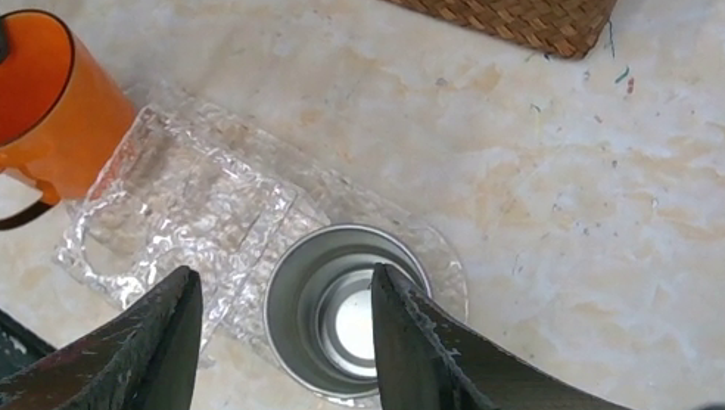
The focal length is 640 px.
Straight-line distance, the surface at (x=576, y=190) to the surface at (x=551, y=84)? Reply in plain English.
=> Just about 67mm.
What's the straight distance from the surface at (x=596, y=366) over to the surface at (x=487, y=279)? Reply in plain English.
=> It's about 71mm.
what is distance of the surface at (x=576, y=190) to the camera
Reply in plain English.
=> 376mm from the camera.
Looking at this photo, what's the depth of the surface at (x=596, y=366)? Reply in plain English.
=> 352mm or so.
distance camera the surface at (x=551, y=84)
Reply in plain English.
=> It's about 393mm away.
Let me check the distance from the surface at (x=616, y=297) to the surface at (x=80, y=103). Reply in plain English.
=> 309mm
